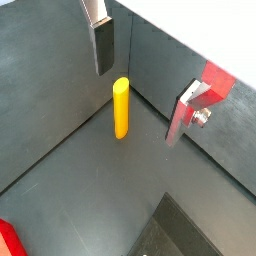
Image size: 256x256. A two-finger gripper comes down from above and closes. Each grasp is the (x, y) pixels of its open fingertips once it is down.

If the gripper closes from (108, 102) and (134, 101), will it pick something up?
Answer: Yes

